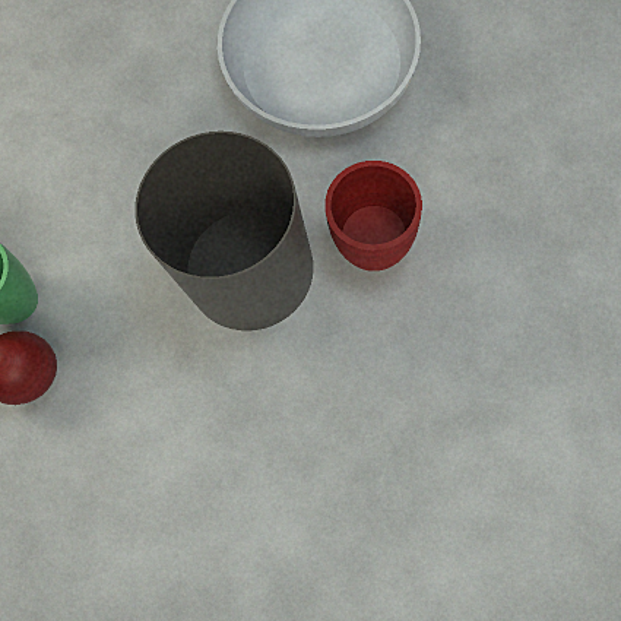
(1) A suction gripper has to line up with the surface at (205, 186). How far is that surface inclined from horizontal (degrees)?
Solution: 90
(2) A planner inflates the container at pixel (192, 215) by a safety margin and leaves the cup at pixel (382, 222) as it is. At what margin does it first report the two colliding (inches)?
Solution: 0.5
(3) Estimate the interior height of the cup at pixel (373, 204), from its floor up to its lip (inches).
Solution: 2.0
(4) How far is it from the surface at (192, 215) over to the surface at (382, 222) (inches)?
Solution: 4.7
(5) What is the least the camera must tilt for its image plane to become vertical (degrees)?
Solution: 74
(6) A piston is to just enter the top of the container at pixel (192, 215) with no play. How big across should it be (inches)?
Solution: 3.1
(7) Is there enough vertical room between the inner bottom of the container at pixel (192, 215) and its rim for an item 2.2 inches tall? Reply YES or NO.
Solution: YES.
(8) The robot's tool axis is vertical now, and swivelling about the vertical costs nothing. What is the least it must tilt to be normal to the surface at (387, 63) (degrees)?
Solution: 0
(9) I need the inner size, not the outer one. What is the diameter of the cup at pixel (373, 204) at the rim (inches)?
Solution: 1.9
